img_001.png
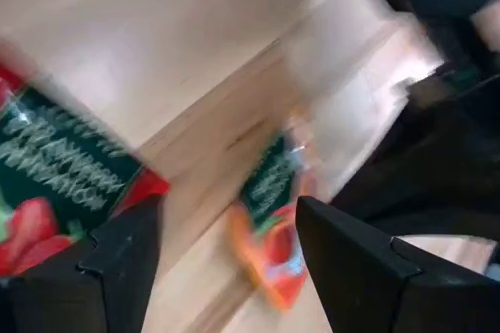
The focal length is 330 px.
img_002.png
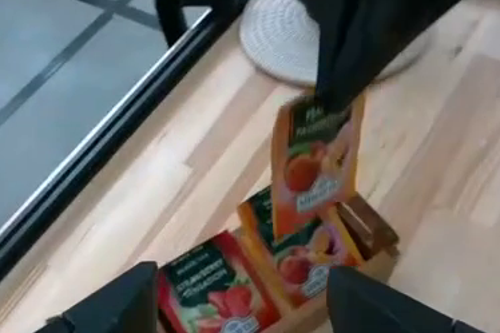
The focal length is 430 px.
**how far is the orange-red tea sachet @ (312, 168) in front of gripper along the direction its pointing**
135 mm

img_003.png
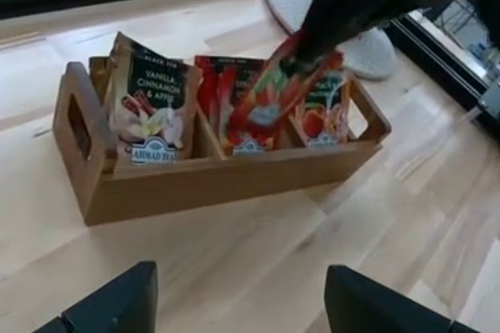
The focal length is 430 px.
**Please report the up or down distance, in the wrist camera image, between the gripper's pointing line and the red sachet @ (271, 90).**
32 mm up

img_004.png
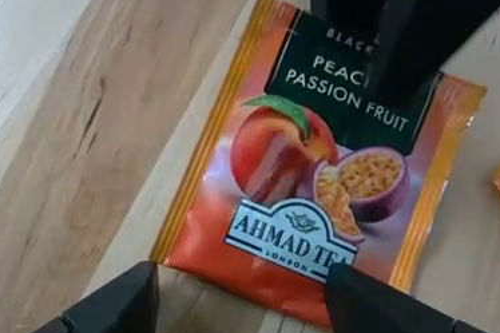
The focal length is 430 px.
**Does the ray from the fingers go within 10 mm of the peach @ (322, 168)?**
no

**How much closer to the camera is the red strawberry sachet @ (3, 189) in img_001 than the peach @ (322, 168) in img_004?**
29 mm

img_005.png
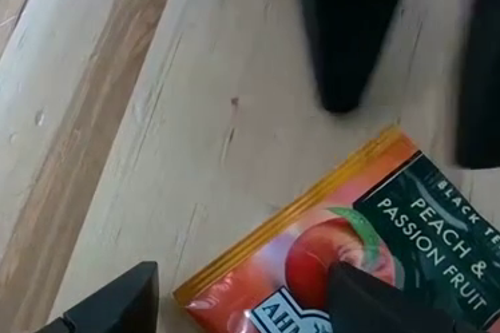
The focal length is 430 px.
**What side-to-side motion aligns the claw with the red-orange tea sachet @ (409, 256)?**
37 mm right

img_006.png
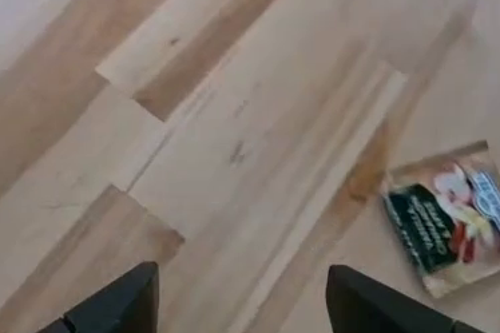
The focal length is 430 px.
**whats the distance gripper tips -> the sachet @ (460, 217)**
159 mm

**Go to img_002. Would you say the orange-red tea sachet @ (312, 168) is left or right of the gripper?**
right

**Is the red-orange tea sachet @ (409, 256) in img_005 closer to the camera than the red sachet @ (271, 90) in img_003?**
yes

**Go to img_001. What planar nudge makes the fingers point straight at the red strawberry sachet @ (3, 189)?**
60 mm left, 20 mm up

